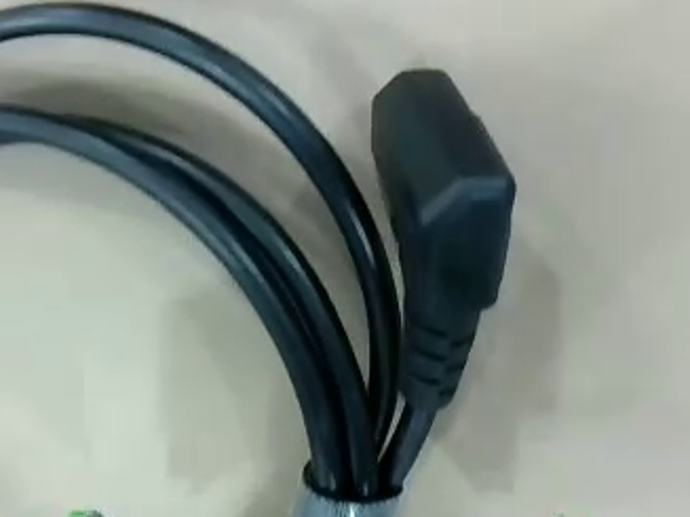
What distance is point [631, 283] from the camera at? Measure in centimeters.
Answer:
15.3cm
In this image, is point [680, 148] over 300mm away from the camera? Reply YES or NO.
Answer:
NO
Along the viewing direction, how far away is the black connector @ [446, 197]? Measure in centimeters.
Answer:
10.9cm
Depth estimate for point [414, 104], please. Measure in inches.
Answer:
5.0in
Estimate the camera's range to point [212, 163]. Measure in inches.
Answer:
6.0in
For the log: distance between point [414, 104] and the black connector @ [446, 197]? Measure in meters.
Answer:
0.026m
